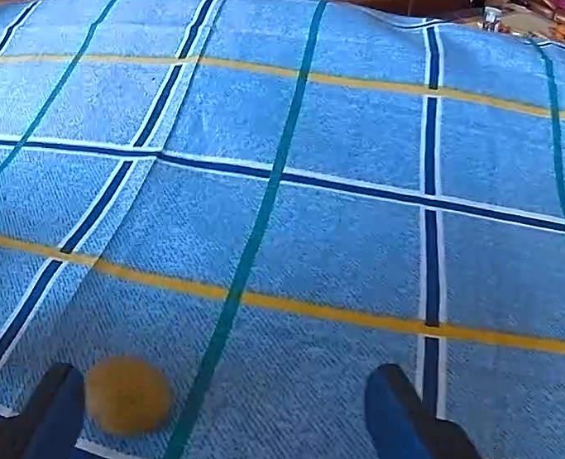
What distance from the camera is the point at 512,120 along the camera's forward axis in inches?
10.65

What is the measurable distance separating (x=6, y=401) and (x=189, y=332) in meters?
0.072

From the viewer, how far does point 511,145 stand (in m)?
0.265

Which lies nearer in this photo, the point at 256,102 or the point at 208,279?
the point at 208,279

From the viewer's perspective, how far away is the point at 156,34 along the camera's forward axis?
0.316 m

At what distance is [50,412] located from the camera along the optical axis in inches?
3.37

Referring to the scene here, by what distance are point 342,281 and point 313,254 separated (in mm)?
19

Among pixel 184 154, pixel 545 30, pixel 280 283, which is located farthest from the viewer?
pixel 545 30

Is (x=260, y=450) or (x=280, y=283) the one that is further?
(x=280, y=283)

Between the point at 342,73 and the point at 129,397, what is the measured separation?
0.225 meters

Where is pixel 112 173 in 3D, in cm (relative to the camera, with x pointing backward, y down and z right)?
(-24.9, -2.9, -8.7)

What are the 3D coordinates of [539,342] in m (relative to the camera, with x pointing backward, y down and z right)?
(-0.179, 0.043, 0.103)

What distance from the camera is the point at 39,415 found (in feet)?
0.270

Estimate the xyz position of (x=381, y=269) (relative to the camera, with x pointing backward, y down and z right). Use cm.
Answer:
(-20.7, 1.6, 4.1)

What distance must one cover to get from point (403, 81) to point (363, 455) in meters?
0.214

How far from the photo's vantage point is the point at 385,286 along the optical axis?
0.201 metres

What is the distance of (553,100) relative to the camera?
27.3 cm

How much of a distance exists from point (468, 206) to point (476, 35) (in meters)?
0.138

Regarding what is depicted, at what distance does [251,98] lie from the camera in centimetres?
28.1

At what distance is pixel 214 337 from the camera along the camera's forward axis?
0.180 meters

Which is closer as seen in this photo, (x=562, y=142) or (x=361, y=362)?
(x=361, y=362)

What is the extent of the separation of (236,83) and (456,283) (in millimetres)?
169

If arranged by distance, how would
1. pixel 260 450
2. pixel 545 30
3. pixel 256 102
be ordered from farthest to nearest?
pixel 545 30 → pixel 256 102 → pixel 260 450
